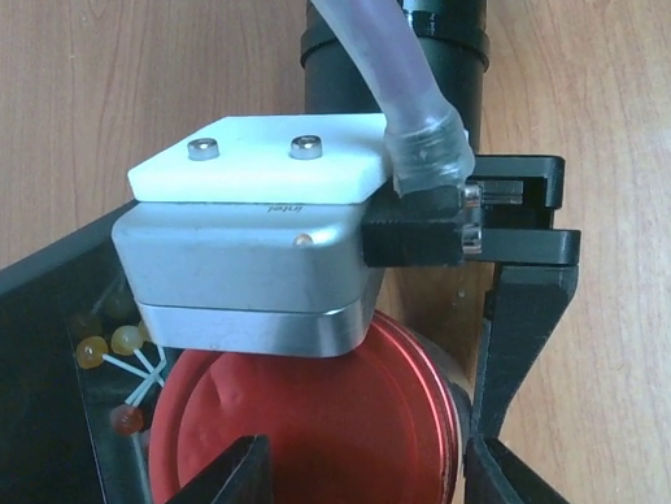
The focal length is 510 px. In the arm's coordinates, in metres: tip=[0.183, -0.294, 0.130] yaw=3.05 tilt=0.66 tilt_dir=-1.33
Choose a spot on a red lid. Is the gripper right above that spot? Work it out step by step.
Red lid: at (360, 424)
Going straight down, the gripper lands at: (371, 470)
Gap right in the image ≈ -0.002 m
Gap up in the image ≈ 0.009 m
Image right, in the arm's axes = (cos(yaw), sin(yaw)) = (cos(3.05), sin(3.05)) = (-0.996, 0.091)
Image up, in the arm's axes = (-sin(yaw), cos(yaw)) = (-0.091, -0.996)
Move = gap right · image right + gap up · image up = -0.002 · (-0.996, 0.091) + 0.009 · (-0.091, -0.996) = (0.001, -0.009) m
New position = tip + move = (0.183, -0.294) + (0.001, -0.009) = (0.184, -0.303) m
Length of the move = √(0.001² + (-0.009)²) = 0.009 m
Lined up (within 0.02 m)? 0.009 < 0.02, so yes
